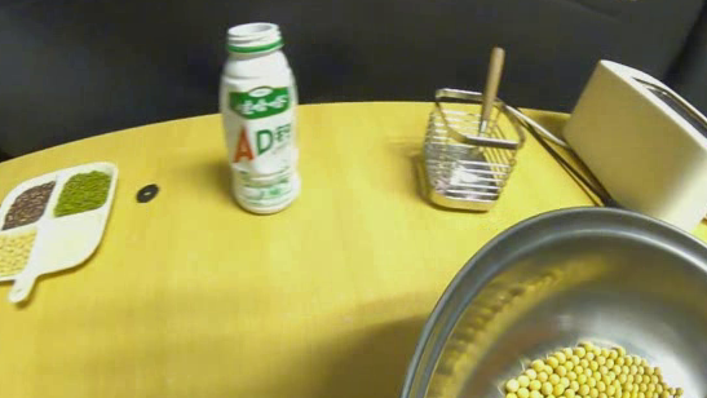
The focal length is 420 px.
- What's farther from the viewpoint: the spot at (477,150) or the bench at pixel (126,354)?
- the spot at (477,150)
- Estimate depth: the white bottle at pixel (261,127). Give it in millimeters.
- 318 millimeters
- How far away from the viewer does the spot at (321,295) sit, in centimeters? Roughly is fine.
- 32 centimeters
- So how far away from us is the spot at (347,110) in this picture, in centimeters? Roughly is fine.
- 56 centimeters
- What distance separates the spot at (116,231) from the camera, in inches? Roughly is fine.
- 14 inches
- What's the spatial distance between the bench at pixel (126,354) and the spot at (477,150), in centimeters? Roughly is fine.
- 36 centimeters
